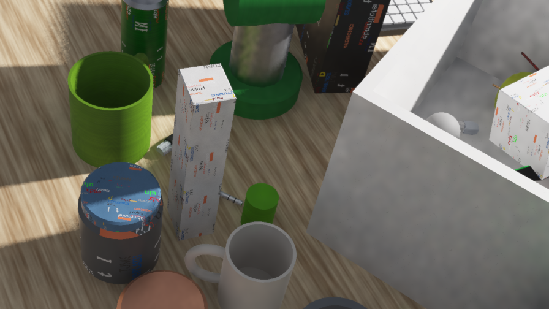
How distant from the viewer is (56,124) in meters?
0.869

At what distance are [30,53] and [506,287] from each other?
2.034 feet

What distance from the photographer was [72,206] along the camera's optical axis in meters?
0.800

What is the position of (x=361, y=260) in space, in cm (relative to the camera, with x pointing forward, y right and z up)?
(80.1, 9.2, -11.2)

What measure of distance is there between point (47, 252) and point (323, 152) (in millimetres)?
337

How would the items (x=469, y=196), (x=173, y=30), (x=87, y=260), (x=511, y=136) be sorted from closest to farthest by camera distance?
(x=469, y=196) < (x=87, y=260) < (x=511, y=136) < (x=173, y=30)

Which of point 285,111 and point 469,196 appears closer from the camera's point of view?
point 469,196

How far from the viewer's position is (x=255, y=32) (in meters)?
0.847

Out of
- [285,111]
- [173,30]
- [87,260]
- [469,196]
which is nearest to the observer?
[469,196]

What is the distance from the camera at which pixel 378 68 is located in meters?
0.685

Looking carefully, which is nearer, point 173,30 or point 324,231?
point 324,231

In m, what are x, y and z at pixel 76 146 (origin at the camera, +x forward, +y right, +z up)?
(0.835, -0.219, 0.008)

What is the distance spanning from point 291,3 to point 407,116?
0.222 m

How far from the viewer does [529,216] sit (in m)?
0.634

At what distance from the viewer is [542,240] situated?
0.641 m

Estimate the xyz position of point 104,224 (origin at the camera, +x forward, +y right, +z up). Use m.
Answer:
(0.673, -0.152, -0.062)

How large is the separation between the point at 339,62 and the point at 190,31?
0.698ft

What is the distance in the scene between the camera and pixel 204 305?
712mm

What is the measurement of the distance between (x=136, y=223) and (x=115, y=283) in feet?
0.319

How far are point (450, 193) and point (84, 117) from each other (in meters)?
0.377

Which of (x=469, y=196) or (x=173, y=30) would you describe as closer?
(x=469, y=196)

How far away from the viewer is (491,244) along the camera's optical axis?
2.228 feet

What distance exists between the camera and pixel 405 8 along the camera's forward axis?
1.085 m
